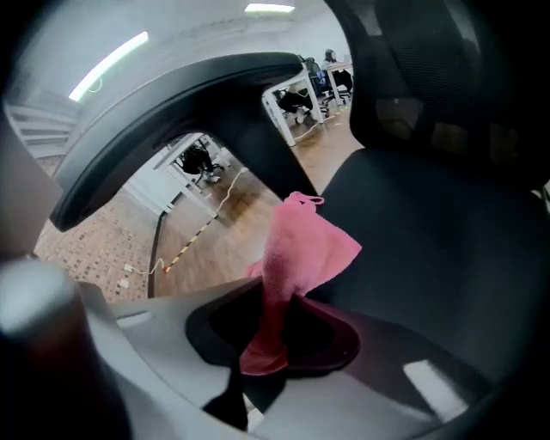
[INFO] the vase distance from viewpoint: vase not found
[INFO] the spot at pixel x=351, y=143 depth estimate: 106.1 centimeters
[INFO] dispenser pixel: can't see any dispenser
[INFO] viewer distance to the spot at pixel x=242, y=186: 139.6 centimeters
